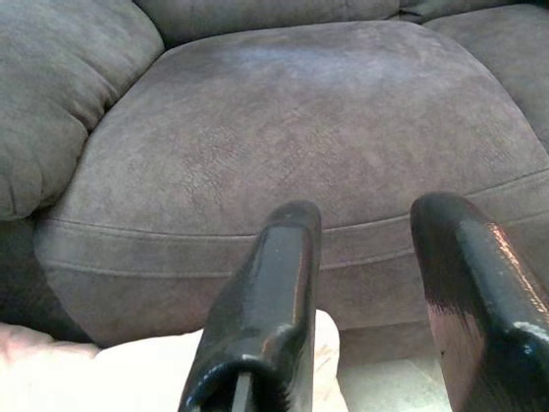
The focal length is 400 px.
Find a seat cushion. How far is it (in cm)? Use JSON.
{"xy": [356, 118], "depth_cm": 39.9}
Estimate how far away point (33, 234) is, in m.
0.346
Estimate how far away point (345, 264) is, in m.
0.383
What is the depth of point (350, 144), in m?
0.381
